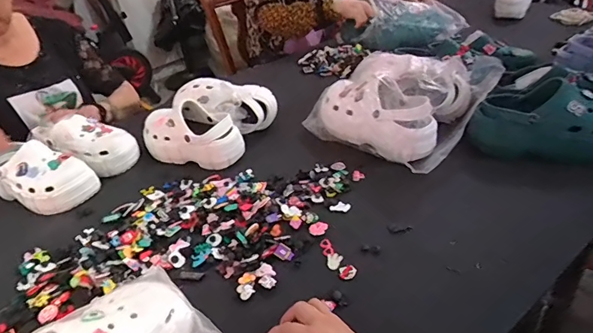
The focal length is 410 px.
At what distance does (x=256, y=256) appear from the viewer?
616 millimetres

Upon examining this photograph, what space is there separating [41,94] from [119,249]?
0.63 m

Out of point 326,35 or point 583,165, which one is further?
point 326,35

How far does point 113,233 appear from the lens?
697mm

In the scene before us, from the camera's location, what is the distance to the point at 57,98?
1087mm

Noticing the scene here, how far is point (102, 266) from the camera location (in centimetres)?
64.0

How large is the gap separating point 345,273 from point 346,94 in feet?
1.29

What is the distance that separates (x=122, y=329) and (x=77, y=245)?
0.994 ft

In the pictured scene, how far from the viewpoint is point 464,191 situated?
0.79 m

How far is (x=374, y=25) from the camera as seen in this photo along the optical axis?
4.017 ft

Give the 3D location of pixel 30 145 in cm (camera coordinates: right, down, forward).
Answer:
(-52.0, -4.2, 80.7)

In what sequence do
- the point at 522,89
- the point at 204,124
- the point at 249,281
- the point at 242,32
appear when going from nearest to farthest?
the point at 249,281 → the point at 522,89 → the point at 204,124 → the point at 242,32

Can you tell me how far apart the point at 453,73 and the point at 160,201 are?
615 mm

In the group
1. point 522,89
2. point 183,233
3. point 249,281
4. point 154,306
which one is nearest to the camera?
point 154,306

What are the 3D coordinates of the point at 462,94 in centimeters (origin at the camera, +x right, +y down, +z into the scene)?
(34.9, -15.1, 86.7)

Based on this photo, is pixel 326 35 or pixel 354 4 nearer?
pixel 354 4

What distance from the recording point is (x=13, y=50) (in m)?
1.04

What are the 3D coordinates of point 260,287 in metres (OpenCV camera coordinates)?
(-0.051, 0.169, 0.577)

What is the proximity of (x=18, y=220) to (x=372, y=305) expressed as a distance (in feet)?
2.25

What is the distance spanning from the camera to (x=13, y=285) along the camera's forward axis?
0.64 metres

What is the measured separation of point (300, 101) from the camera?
1.30 meters

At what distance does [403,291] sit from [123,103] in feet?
2.93

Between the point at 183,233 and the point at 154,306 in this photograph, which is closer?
the point at 154,306
